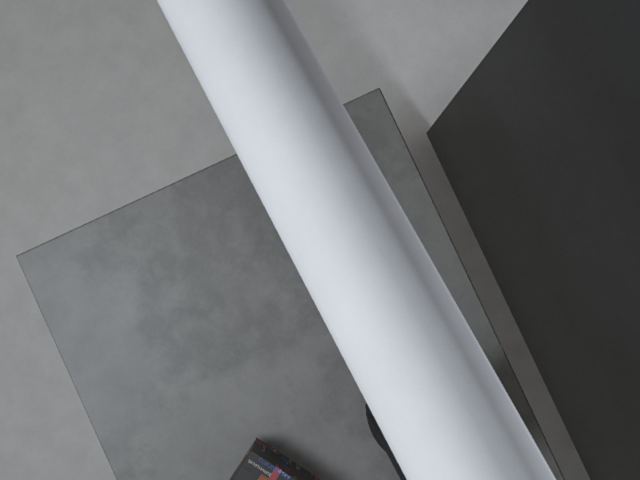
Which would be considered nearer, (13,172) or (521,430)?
(521,430)

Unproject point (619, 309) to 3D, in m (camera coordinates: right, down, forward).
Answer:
(0.439, 0.102, 1.126)

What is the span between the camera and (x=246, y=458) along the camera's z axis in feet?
2.997

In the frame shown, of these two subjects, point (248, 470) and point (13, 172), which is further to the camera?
point (13, 172)

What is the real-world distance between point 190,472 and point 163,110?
110.9 cm

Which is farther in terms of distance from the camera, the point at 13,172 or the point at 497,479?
the point at 13,172

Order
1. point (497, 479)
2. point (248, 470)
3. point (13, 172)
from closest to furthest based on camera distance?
point (497, 479)
point (248, 470)
point (13, 172)

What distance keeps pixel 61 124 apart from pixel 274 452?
1.210 metres

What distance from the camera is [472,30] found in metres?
1.884

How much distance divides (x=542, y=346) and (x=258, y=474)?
972 mm

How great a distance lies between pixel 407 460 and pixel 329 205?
15.3 centimetres

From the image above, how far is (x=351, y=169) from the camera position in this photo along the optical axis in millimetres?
462

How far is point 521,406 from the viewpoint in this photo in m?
0.983

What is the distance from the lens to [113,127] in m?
1.877

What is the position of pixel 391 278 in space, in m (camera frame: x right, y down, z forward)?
(0.041, 0.022, 0.441)

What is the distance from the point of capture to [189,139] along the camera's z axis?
1.876 m

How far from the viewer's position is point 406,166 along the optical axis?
995 mm

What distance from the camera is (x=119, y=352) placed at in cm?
98.7

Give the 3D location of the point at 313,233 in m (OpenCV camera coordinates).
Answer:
(-0.004, -0.004, 0.456)

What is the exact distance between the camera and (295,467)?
37.77 inches

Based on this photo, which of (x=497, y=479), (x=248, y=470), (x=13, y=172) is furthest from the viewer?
(x=13, y=172)

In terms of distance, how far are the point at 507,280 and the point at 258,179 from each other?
1.349 meters

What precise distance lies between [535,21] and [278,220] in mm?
619
